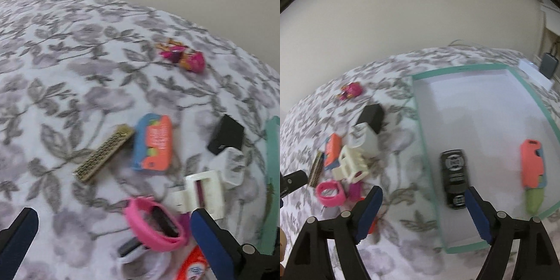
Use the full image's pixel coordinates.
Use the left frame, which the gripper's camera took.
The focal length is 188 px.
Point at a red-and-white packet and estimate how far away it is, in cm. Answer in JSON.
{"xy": [191, 272], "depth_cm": 15.6}
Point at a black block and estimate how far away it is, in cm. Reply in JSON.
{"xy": [226, 135], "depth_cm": 20.1}
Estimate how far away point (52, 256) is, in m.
0.177
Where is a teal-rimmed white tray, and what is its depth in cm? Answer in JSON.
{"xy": [271, 161], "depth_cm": 20.4}
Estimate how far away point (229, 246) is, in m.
0.067
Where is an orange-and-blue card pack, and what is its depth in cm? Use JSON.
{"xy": [153, 142], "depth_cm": 20.4}
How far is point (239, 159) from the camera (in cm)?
17.6
